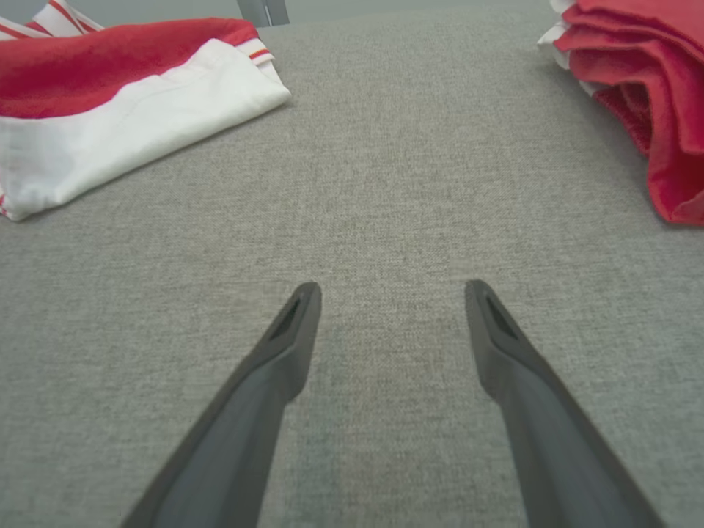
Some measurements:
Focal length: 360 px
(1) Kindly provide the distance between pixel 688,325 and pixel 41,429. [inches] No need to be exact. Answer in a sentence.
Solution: The segment joining pixel 688,325 and pixel 41,429 has a length of 8 in.
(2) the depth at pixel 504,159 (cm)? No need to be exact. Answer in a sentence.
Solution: Seen from the camera, pixel 504,159 lies at a depth of 16 cm.
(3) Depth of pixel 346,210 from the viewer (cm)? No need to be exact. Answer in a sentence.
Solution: From the lens, pixel 346,210 is about 15 cm away.
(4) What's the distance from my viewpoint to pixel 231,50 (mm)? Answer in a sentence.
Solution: Looking through the camera, pixel 231,50 is about 208 mm away.
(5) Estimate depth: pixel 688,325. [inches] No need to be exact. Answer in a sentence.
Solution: Pixel 688,325 is at a depth of 4 in.
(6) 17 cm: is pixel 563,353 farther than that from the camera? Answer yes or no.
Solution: no
